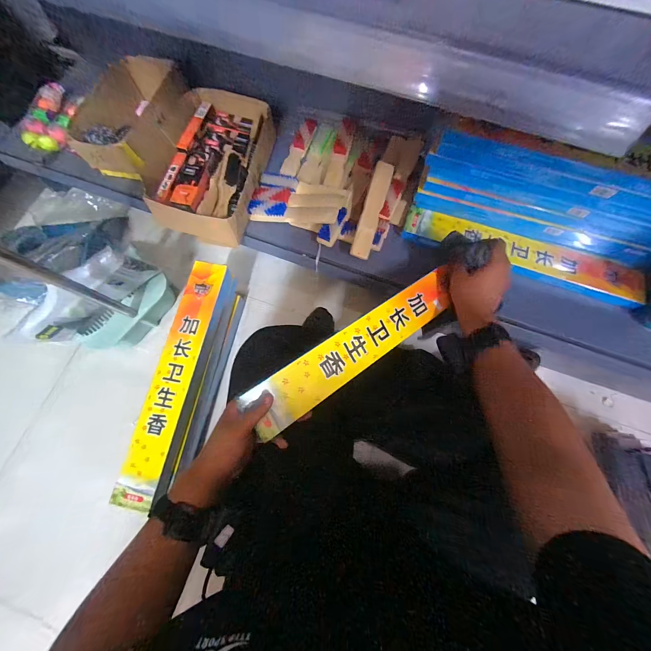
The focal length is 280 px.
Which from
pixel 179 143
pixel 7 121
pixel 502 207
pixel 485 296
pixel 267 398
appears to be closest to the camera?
pixel 267 398

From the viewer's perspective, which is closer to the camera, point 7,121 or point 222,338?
point 222,338

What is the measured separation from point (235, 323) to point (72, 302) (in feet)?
1.080

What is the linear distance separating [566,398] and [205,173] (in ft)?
3.407

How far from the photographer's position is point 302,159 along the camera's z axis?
0.670 metres

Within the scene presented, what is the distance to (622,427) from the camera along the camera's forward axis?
2.171 feet

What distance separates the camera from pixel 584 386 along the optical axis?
2.316 feet

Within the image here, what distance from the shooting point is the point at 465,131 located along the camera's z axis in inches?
18.31

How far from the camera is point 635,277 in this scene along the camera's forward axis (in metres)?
0.546

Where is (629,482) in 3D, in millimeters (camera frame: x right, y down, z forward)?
(613, 316, 564)

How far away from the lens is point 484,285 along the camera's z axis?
480 millimetres

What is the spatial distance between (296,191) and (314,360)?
0.403m

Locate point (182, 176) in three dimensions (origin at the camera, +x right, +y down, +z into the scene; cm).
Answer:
(-31.2, -32.5, 61.3)

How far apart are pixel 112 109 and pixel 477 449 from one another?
97.9 centimetres

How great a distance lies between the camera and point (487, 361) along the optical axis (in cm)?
43.1

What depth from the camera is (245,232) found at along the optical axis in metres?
0.623

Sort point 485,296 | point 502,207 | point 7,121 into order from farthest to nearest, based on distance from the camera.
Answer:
point 7,121 → point 502,207 → point 485,296

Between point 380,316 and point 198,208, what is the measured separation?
43.7 cm

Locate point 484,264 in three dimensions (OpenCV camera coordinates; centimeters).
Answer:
(27.0, -10.3, 47.6)

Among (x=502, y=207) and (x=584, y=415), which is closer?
(x=502, y=207)

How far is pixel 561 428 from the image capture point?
34.6 centimetres

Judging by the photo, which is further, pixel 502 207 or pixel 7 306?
pixel 7 306

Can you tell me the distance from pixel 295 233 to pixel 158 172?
0.378 metres
